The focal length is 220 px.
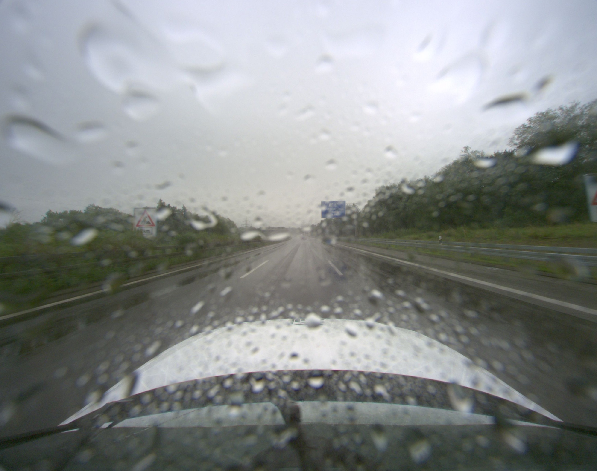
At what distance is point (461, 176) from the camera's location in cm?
2865

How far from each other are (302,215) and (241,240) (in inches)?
878

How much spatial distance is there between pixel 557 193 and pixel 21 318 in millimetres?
17178

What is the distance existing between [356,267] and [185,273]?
4108 centimetres

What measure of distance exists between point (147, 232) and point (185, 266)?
107 inches

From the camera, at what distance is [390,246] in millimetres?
23770

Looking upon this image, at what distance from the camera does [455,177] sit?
33.1 metres

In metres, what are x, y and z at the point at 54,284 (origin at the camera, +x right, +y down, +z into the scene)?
(-7.39, 1.49, 6.65)

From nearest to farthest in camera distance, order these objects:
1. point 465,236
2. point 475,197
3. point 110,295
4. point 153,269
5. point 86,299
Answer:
point 86,299, point 110,295, point 153,269, point 465,236, point 475,197

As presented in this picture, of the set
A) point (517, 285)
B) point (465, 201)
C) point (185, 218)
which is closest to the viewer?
point (517, 285)

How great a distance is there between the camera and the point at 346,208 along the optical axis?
163 feet

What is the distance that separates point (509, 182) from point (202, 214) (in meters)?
32.3

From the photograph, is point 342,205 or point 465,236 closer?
point 465,236

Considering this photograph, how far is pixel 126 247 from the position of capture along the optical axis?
10.1 metres

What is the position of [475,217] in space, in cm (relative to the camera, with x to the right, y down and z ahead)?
(2253, -209, 2916)

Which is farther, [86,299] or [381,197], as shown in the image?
[381,197]

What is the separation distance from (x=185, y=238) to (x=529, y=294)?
50.9 feet

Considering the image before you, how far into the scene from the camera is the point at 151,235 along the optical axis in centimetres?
1226

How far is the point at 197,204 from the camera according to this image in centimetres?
1321

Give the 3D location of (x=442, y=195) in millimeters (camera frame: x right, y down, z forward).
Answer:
(20372, -5522, 32543)

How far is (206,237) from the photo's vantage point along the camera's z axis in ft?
58.3

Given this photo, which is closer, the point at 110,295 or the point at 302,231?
the point at 110,295

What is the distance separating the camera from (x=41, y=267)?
6667mm
